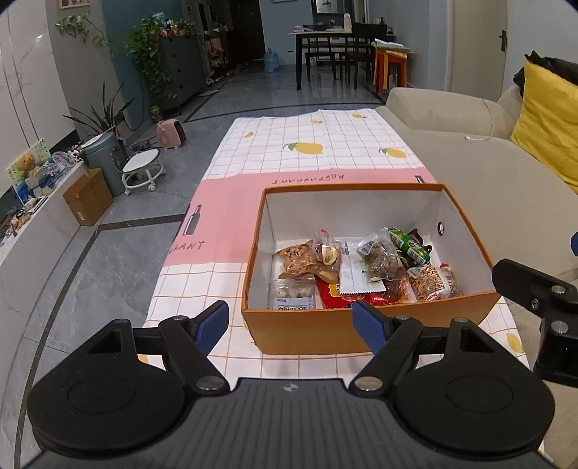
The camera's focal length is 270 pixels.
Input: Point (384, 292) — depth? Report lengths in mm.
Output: 350
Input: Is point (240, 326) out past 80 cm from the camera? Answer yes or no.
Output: No
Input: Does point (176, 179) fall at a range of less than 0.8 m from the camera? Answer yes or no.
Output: No
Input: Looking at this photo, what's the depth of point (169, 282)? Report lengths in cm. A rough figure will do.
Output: 44
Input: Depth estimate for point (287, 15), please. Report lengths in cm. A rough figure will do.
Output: 348
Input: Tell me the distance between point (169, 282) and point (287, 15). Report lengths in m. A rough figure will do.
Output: 5.05
